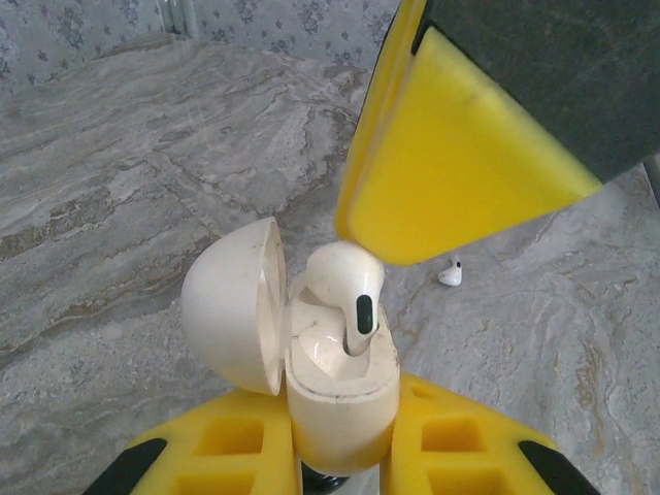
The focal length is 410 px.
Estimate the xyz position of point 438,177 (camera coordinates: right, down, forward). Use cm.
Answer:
(1.6, -1.1, 6.3)

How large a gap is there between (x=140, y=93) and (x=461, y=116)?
53.0cm

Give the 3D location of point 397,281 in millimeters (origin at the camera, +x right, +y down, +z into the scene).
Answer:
(46, 24, 297)

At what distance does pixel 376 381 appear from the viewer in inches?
2.68

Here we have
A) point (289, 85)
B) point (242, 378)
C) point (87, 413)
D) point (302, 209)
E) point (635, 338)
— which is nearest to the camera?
point (242, 378)

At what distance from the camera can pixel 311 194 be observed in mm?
365

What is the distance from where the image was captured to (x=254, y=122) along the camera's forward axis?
45.2 cm

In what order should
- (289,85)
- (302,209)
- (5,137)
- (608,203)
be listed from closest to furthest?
1. (302,209)
2. (608,203)
3. (5,137)
4. (289,85)

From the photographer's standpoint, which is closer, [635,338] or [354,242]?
[354,242]

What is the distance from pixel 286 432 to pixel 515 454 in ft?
0.120

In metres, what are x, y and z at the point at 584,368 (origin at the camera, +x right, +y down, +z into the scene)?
(0.158, 0.077, 0.254)

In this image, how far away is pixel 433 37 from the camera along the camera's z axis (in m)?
0.055

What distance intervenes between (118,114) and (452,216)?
0.486 meters

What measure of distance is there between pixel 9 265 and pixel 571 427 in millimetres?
385

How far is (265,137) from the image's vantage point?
0.430 m

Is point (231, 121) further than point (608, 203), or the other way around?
point (231, 121)

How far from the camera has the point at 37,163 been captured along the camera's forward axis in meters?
0.377

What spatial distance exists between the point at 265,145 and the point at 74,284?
220mm

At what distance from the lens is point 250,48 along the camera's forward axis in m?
0.609

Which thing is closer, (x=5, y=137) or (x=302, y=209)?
(x=302, y=209)

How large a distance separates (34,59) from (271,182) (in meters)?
0.391

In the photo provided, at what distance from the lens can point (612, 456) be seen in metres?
0.217

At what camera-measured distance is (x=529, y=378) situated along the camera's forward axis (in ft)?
0.810
